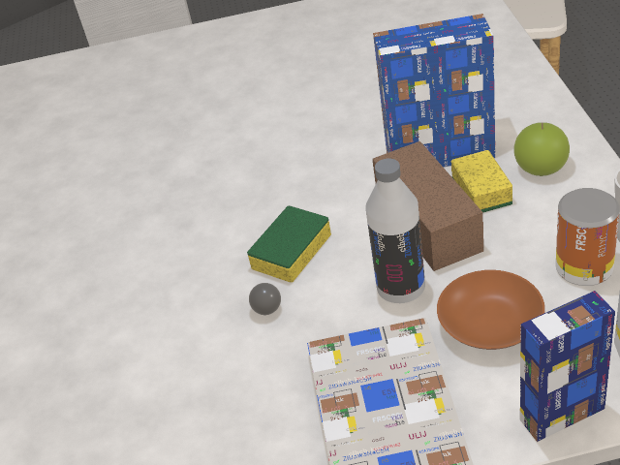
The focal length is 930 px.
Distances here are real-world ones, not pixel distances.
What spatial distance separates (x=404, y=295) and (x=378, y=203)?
15.1 centimetres

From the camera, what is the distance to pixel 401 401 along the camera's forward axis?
3.534 ft

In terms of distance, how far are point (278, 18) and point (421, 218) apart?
0.752 m

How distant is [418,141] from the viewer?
135.3 cm

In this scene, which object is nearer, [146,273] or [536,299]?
[536,299]

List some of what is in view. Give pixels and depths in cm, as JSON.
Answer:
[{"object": "sponge", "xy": [289, 243], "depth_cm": 128.9}]

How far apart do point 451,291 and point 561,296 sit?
140 mm

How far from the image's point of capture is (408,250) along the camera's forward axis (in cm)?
116.2

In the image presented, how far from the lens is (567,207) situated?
3.771 ft

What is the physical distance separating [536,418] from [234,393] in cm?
36.7

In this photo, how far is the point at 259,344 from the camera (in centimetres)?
120.5

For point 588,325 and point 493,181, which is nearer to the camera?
point 588,325

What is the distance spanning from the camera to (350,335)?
3.818 feet

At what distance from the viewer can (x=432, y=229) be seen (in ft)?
3.974

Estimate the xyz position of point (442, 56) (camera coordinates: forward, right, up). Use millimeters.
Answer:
(1288, 183, 244)

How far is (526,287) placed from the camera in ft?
3.872

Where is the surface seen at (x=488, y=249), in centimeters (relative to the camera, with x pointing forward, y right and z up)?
(127.2, 24.5, -2.3)
